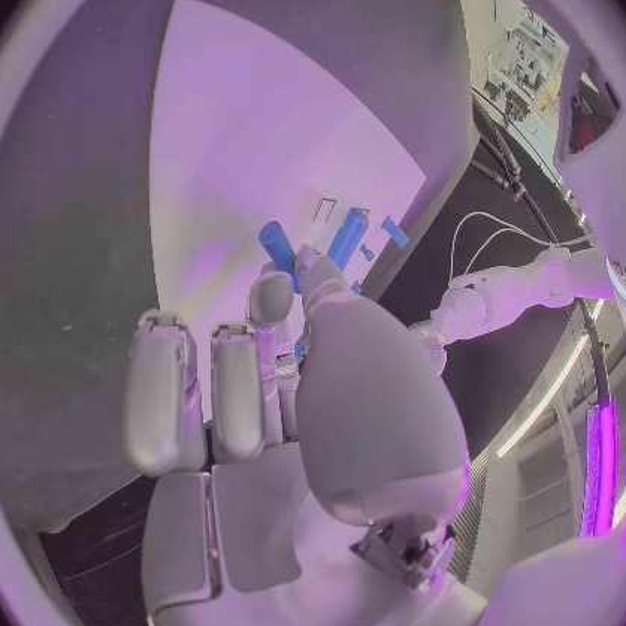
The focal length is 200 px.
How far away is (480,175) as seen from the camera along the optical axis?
50.2 cm

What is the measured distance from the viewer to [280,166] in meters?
0.11

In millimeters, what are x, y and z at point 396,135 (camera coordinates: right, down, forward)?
(85, -147, 167)

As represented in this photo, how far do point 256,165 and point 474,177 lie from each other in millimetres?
792

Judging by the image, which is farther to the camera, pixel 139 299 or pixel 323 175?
pixel 323 175

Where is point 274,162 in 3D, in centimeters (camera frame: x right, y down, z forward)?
(-2.3, -7.3, 10.8)

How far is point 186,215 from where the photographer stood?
0.09 meters

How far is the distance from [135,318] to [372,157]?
0.728ft

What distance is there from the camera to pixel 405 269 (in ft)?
2.47

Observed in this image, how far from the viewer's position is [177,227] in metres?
0.09

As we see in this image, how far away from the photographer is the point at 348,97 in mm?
107

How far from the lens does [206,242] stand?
0.11 metres

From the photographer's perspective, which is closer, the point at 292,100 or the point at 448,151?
the point at 292,100

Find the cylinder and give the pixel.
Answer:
[278, 248]

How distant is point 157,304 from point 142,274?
0.079 feet

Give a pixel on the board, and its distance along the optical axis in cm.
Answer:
(250,129), 8.5 cm

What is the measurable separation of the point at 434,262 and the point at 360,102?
69.9 centimetres

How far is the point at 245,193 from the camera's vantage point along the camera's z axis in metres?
0.11

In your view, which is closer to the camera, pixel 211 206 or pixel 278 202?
pixel 211 206
